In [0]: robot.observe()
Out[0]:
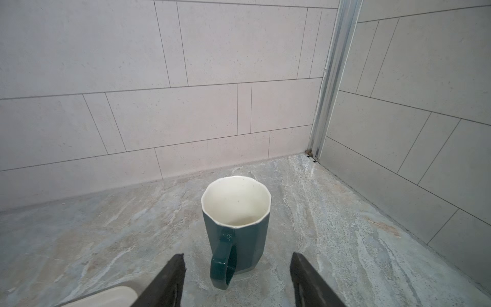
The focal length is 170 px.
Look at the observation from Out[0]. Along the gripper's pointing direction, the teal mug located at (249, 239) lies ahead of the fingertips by 7.2 centimetres.
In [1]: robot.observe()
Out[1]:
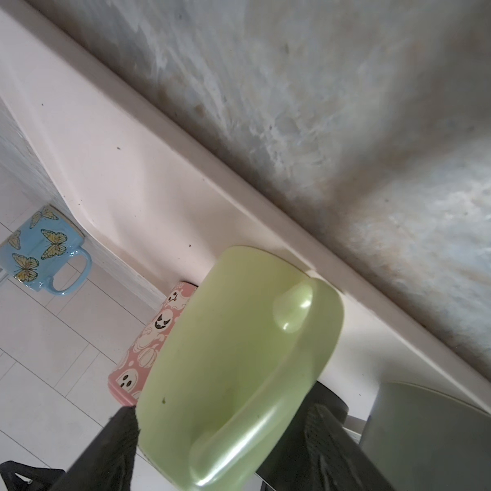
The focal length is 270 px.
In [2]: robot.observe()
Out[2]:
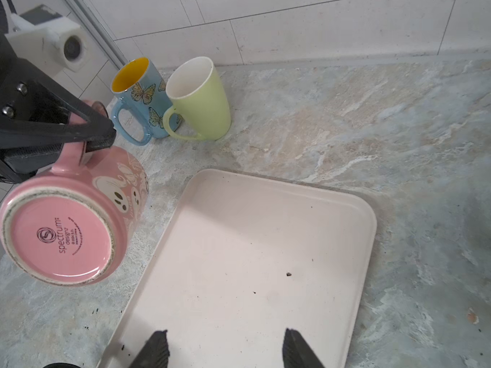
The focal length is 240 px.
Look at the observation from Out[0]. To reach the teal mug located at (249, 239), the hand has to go right.
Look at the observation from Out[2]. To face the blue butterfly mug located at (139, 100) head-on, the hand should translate 14.2 centimetres left and 5.2 centimetres up.
